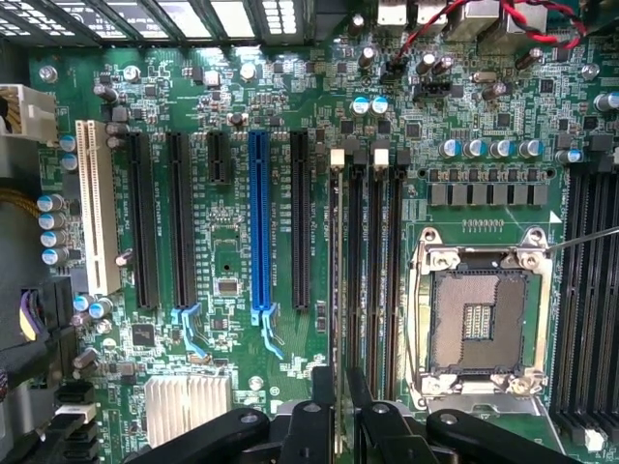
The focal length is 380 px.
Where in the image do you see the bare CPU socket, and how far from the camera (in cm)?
(476, 324), 20.6 cm

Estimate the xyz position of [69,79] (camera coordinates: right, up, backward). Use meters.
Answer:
(-0.121, 0.079, -0.191)

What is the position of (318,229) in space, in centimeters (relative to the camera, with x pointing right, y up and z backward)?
(0.5, 0.4, -20.1)

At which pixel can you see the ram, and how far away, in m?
[336,291], 0.203 m

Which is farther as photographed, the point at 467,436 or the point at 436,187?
the point at 436,187

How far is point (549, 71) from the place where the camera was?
0.189 meters

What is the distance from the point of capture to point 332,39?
0.188 m

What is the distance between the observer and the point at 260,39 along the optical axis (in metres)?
0.183

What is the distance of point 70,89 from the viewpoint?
0.627ft

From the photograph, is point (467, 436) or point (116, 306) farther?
point (116, 306)

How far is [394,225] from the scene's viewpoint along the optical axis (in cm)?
19.8

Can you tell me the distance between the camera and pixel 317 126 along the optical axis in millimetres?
194

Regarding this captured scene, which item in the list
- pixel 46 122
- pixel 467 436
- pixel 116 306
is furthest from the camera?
pixel 116 306

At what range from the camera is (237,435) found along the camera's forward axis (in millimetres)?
84

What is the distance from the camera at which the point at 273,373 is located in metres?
0.212

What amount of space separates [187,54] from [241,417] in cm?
17.3

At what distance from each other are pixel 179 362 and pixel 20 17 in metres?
0.177

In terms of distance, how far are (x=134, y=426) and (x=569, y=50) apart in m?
0.308

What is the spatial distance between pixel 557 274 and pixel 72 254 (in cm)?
26.1
